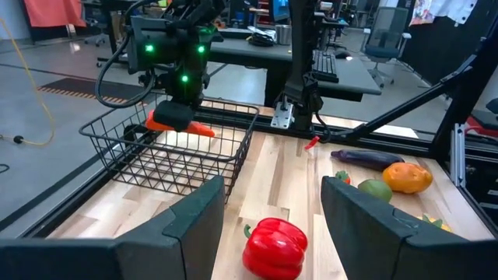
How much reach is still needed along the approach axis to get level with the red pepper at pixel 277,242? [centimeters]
Approximately 16.5 cm.
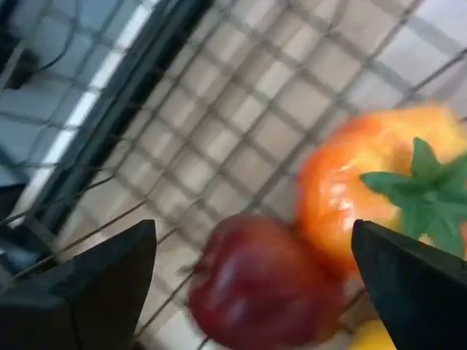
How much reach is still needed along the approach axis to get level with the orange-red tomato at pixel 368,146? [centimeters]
Approximately 2.9 cm.
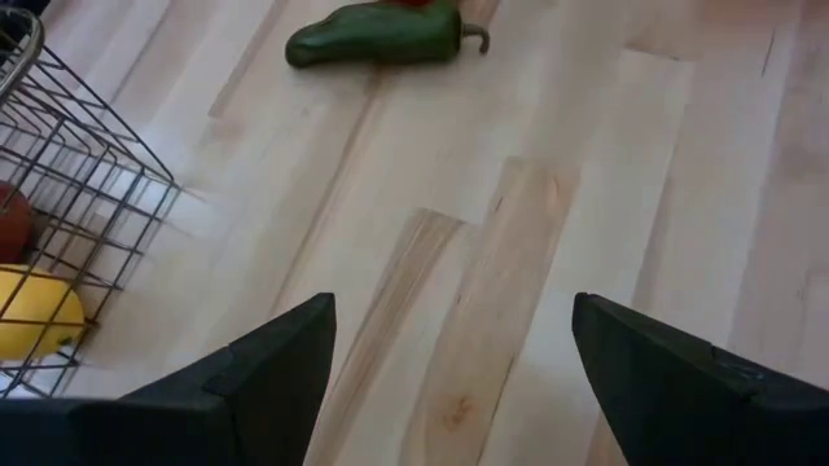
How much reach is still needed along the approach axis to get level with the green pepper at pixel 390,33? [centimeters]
Approximately 19.4 cm.
